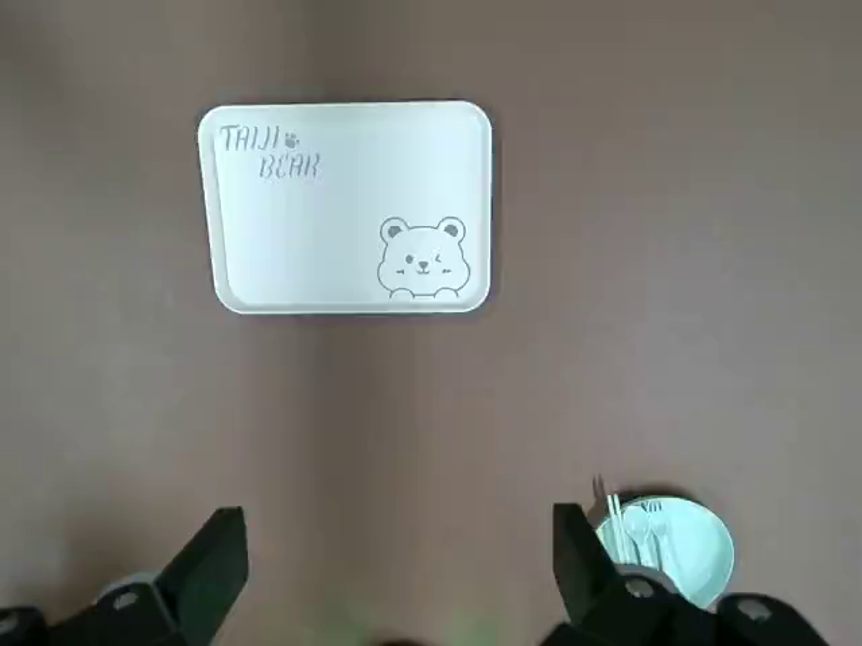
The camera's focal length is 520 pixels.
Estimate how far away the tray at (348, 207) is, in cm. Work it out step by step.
Actual span ≈ 31.0 cm
Opposite edges: (206, 211), (490, 205)
Span in the image = √((490 - 206)² + (211 - 205)²) = 284 px
Depth = focal length × actual span / span in the image = 520 × 31.0 / 284 = 56.8 cm
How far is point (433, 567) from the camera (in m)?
0.674
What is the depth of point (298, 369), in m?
0.612
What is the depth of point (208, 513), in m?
0.663
